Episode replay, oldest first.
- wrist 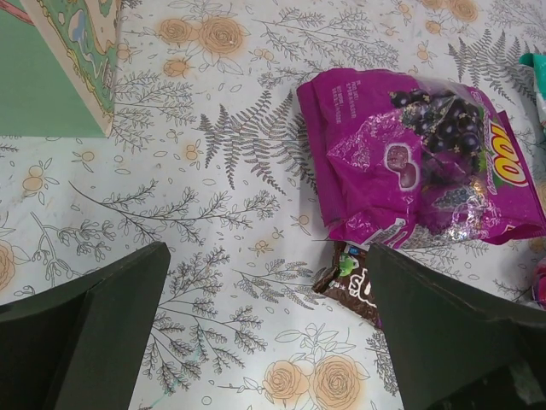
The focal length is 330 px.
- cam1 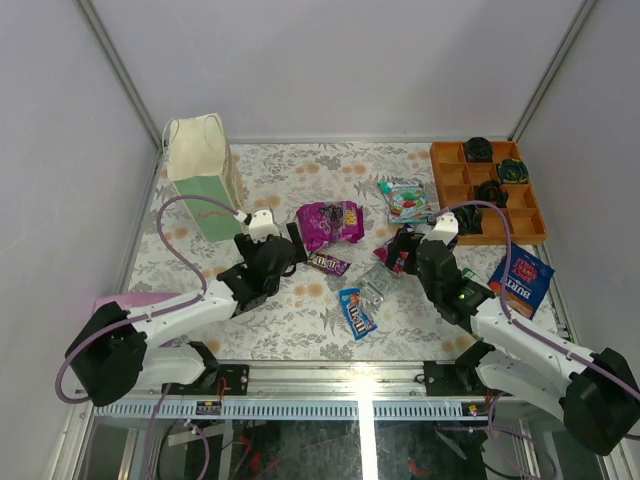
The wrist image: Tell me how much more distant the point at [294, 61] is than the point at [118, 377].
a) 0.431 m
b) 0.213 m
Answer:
b
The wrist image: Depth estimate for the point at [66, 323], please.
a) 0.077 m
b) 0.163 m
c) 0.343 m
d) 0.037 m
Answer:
a
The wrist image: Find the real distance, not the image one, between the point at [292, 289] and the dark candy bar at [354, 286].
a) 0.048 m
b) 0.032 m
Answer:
a
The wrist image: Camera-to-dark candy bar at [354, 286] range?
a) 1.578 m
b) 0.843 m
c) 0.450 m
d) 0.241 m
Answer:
d
